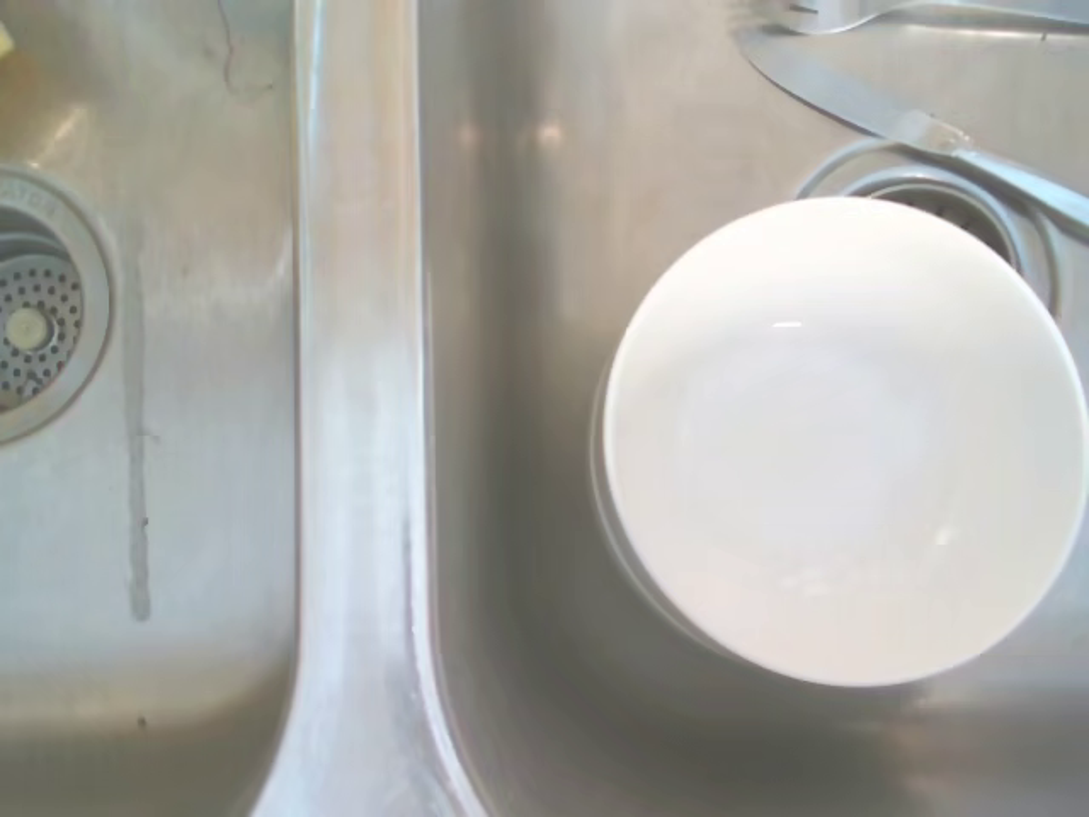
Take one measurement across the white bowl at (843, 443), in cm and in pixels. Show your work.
True span ≈ 15.0 cm
Edge pixels: (843, 198), (843, 685)
Span in the image = 685 − 198 = 487 px
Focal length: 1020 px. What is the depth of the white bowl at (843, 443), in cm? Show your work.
Depth = focal length × true span / span in the image = 1020 × 15.0 / 487 = 31.4 cm
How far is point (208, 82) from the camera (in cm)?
42.2
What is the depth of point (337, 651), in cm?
21.8
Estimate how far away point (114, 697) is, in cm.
40.7
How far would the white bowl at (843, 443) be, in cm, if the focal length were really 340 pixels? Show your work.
Depth = focal length × true span / span in the image = 340 × 15.0 / 487 = 10.5 cm
